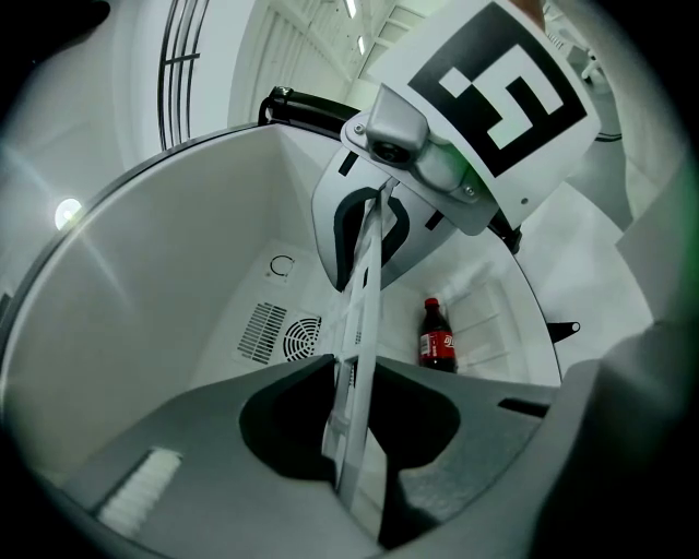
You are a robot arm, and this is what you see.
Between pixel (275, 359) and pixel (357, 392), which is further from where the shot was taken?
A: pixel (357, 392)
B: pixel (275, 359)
B
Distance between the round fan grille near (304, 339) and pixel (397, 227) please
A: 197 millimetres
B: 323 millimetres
A
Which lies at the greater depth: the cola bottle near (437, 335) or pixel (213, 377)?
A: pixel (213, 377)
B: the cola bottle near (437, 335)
B
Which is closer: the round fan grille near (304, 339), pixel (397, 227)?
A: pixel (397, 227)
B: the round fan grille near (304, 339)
A
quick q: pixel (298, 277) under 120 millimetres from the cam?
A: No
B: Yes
A
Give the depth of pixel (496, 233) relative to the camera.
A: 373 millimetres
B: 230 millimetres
B
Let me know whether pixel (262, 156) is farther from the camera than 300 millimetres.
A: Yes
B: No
B
